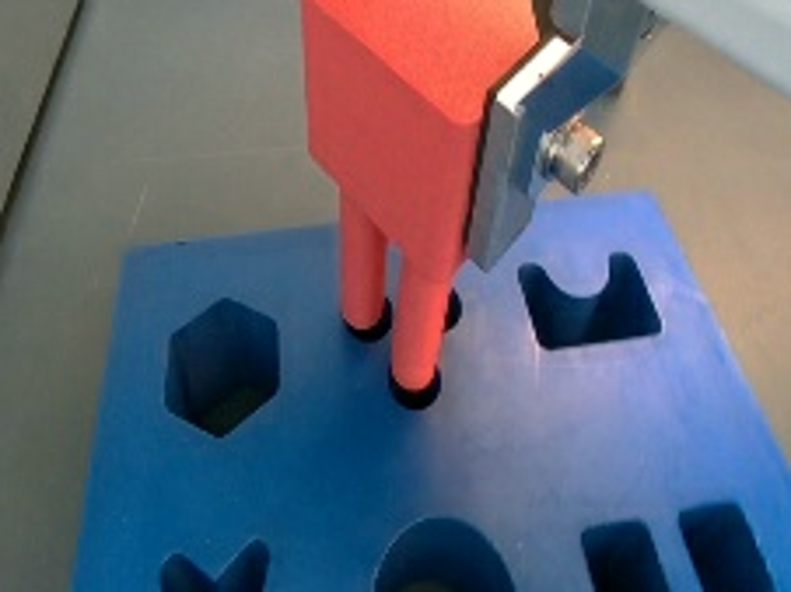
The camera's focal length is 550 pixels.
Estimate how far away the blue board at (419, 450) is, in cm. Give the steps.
True span: about 22.8 cm
Edge pixels: (96, 450), (775, 450)
Span in pixels = 775 - 96 = 679 px
Depth = focal length * true span / span in pixels = 550 * 22.8 / 679 = 18.5 cm
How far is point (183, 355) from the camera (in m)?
0.210
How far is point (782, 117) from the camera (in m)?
0.355
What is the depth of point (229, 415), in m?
0.238
